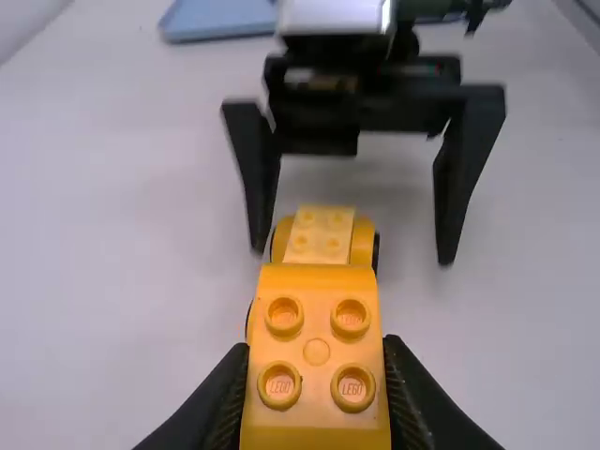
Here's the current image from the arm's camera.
Which of the surface at 64,29 or the block seen at 318,351 is the shorter distance from the camera? the block seen at 318,351
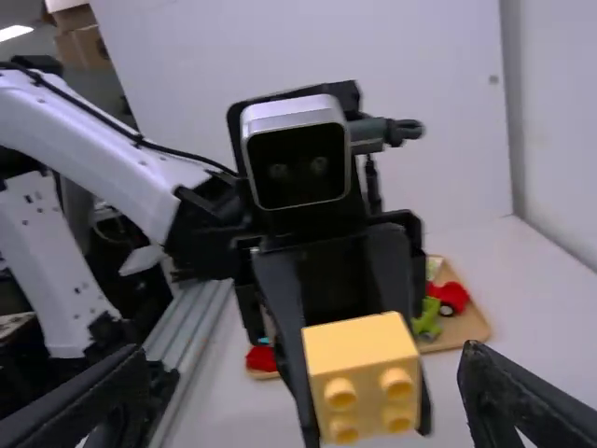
Which of the surface at 210,366 or the surface at 408,394 is the shorter distance from the camera? the surface at 408,394
